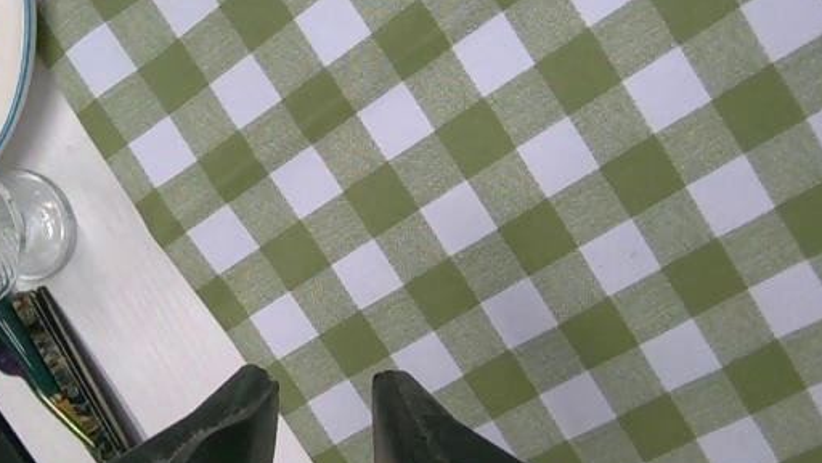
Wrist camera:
Query: Which half of the photo, left or right, would you crop off to get rid of the fork seen at (20, 364)?
Result: left
Query: On which side should I place a label so it stays clear of the fork seen at (20, 364), left or right?
Result: right
